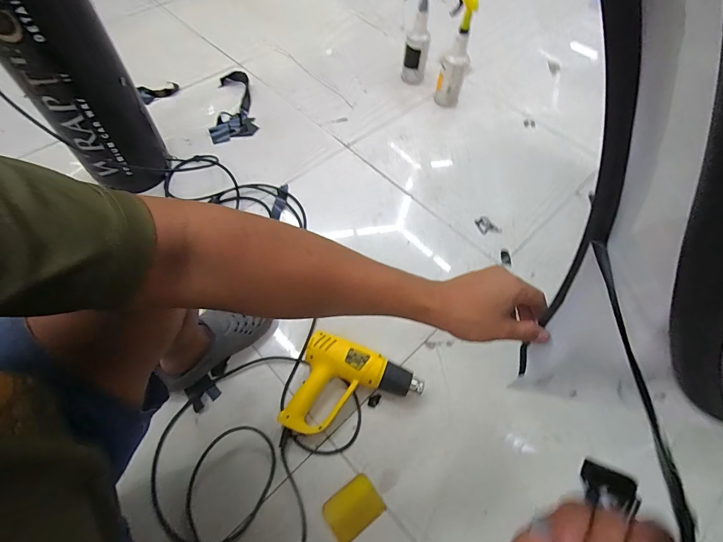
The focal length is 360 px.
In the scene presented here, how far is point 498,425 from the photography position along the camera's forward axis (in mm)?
737

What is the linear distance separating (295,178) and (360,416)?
0.706 meters

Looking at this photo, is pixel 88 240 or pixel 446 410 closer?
pixel 88 240

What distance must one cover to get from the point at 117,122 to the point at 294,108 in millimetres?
527

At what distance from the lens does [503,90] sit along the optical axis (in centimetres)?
134.5

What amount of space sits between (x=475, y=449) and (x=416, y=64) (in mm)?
1258

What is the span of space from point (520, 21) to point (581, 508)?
71.58 inches

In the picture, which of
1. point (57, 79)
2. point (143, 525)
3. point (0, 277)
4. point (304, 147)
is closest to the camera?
point (0, 277)

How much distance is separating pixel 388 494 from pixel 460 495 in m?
0.134

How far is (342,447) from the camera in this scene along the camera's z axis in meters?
0.721

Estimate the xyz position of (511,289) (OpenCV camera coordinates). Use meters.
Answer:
(0.144, 0.018, 0.348)

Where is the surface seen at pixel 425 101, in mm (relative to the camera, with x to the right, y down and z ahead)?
(228, -609, 1294)

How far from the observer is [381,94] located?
131.1 cm

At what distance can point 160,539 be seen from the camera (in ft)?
2.063

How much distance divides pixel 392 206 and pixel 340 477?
693mm

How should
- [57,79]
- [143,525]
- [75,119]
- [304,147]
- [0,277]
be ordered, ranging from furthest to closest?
[304,147] > [75,119] > [57,79] > [143,525] > [0,277]

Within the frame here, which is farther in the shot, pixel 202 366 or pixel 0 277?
pixel 202 366

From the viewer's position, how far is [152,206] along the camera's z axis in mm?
268

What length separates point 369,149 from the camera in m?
1.165

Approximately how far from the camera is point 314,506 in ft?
2.187

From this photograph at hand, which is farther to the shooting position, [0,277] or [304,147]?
[304,147]

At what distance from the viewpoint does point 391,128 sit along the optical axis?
1.221 m

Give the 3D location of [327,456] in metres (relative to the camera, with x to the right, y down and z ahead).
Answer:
(-0.068, 0.366, 0.713)
